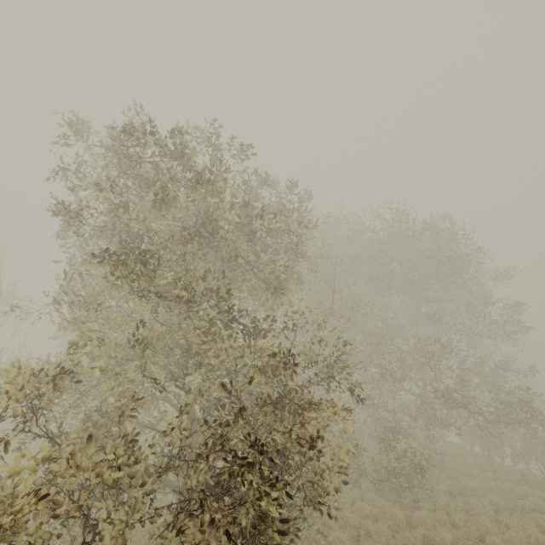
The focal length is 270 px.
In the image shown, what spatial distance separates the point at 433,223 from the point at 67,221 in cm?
1767

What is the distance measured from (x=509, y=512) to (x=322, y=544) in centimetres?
805

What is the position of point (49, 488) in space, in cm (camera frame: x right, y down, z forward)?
(-266, 258, 326)

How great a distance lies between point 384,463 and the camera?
39.8 feet

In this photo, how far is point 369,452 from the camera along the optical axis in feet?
50.9

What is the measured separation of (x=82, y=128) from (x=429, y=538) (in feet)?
53.5

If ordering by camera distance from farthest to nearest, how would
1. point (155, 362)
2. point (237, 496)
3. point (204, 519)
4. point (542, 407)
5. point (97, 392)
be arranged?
point (542, 407) > point (97, 392) > point (155, 362) > point (237, 496) > point (204, 519)

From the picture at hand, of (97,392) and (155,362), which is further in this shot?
(97,392)

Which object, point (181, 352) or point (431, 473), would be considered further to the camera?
point (431, 473)

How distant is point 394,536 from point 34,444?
19826 millimetres

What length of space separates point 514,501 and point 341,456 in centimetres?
1266

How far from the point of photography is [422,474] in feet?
37.5

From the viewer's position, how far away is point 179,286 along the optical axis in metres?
5.07

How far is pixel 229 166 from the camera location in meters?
6.19

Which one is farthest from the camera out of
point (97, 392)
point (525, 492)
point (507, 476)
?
point (507, 476)

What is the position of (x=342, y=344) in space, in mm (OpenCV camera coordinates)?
(1574, 1612, 6105)

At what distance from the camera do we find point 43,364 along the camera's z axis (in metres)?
5.28

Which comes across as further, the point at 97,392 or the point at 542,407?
the point at 542,407

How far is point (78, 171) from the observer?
19.6 ft

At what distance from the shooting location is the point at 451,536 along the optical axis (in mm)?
8906

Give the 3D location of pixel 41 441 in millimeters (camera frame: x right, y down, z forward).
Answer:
(-14476, 10584, 17062)

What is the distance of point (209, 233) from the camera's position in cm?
620

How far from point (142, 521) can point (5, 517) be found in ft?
5.36
